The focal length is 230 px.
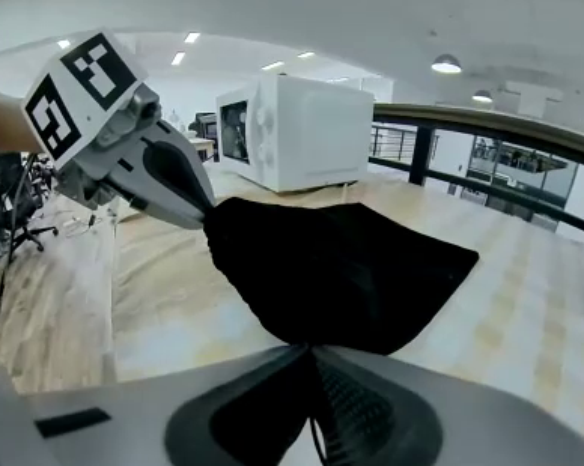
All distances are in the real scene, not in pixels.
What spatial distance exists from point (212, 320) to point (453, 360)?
21.2 cm

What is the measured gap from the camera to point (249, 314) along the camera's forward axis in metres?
0.204

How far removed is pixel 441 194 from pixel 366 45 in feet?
14.414

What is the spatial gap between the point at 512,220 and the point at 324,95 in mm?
554

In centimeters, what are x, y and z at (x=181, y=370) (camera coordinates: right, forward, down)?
(-8.5, 15.0, 10.3)

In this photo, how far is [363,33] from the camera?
3.040m

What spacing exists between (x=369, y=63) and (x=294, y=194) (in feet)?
16.165

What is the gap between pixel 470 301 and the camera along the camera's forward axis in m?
0.203

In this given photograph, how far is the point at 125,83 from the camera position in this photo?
5.66 inches

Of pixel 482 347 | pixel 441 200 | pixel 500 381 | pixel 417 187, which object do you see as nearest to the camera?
pixel 500 381

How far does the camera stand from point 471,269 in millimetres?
254

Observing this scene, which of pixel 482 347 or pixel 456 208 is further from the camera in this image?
pixel 456 208

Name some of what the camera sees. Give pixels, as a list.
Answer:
- bag (339, 266)
- drawstring (319, 447)

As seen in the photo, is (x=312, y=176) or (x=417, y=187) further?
(x=417, y=187)

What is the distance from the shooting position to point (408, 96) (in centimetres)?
500.2

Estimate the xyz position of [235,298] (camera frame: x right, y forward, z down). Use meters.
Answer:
(-0.057, 0.224, 0.066)

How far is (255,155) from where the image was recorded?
500 millimetres

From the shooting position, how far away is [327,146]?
50.6 centimetres
